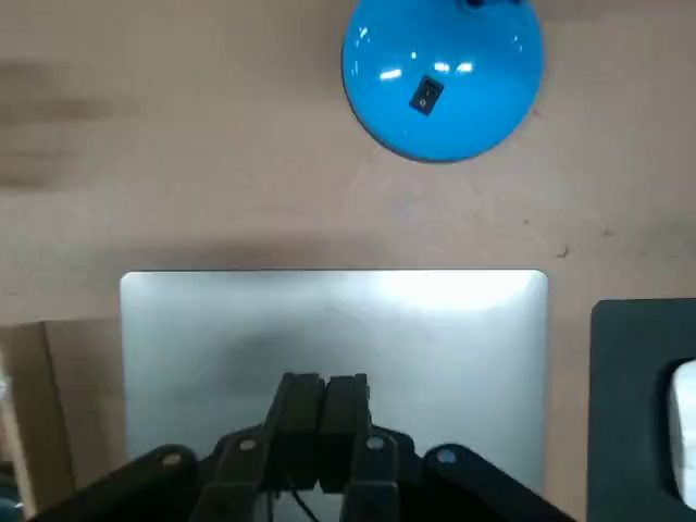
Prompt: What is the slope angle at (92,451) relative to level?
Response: Roughly 1 degree.

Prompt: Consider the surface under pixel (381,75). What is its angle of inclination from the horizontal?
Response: Roughly 3 degrees.

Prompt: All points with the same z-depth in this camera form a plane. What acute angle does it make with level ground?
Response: Roughly 4 degrees.

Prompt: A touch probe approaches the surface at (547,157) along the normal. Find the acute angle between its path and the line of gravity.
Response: Roughly 0 degrees.

